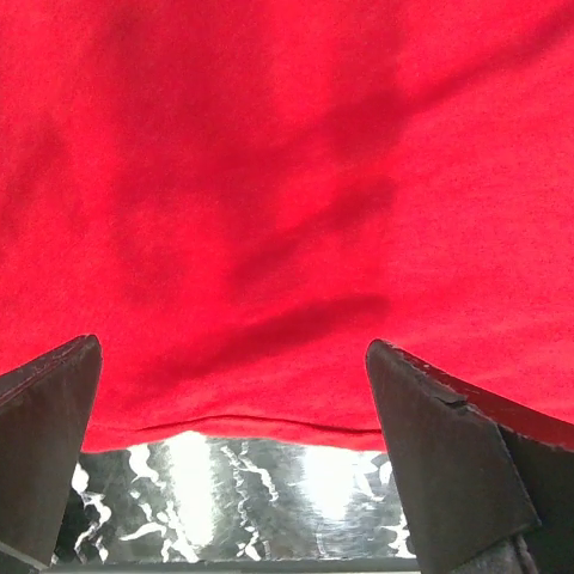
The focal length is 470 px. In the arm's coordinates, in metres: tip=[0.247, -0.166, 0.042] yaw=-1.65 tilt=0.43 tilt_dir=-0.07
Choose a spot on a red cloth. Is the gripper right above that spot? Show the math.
Red cloth: at (242, 190)
Going straight down, the gripper lands at: (235, 311)
Error right in the image ≈ 0.002 m
Error up in the image ≈ 0.045 m
Image right, in the arm's axes = (cos(yaw), sin(yaw)) = (cos(-1.65), sin(-1.65)) = (-0.079, -0.997)
Image up, in the arm's axes = (-sin(yaw), cos(yaw)) = (0.997, -0.079)
Move = error right × image right + error up × image up = 0.002 × (-0.079, -0.997) + 0.045 × (0.997, -0.079) = (0.045, -0.006) m
Target = tip + move = (0.247, -0.166) + (0.045, -0.006) = (0.292, -0.172) m
Distance to move = √(0.045² + (-0.006)²) = 0.045 m
Lined up (within 0.02 m)? 0.045 ≥ 0.02, so no
